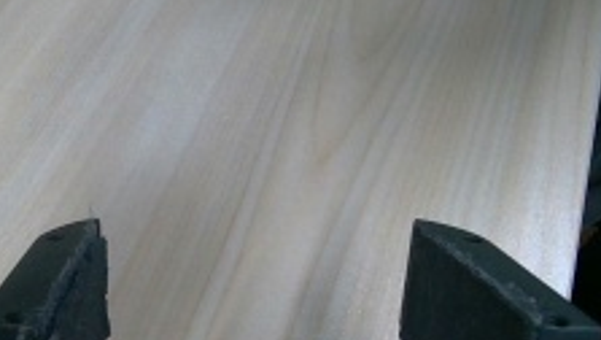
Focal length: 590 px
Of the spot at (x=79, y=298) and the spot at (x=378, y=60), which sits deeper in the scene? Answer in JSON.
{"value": "spot at (x=378, y=60)"}
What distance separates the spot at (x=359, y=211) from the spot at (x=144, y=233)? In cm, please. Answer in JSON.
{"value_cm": 5.9}
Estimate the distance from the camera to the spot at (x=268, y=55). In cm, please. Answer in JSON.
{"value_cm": 19.0}
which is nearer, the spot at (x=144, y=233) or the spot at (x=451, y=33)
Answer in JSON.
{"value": "spot at (x=144, y=233)"}
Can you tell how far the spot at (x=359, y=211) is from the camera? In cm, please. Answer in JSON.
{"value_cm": 16.4}
